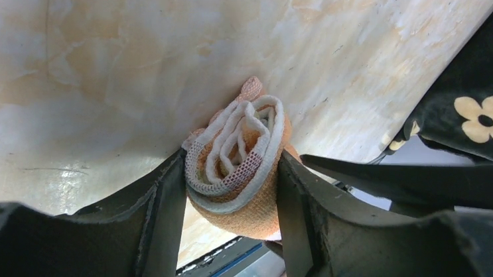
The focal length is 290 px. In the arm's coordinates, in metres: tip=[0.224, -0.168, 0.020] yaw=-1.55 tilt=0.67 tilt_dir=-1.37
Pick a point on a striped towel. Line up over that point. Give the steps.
Striped towel: pixel (235, 148)
Spot straight below the gripper: (211, 137)
Gap right in the picture ~ -0.004 m
Gap up in the picture ~ 0.017 m, ignoring height (the point only appears below the landing spot because of the viewpoint)
Picture right, in the arm's axes = (cos(yaw), sin(yaw)) = (cos(-1.55), sin(-1.55)) = (0.021, -1.000)
Picture up, in the arm's axes = (-sin(yaw), cos(yaw)) = (1.000, 0.021)
Move = gap right * picture right + gap up * picture up = -0.004 * (0.021, -1.000) + 0.017 * (1.000, 0.021) = (0.017, 0.004) m
Target = tip + move = (0.224, -0.168) + (0.017, 0.004) = (0.241, -0.164) m
Length of the move = sqrt(0.017**2 + 0.004**2) = 0.017 m
Lined up before the move (within 0.02 m)? 0.017 < 0.02, so yes
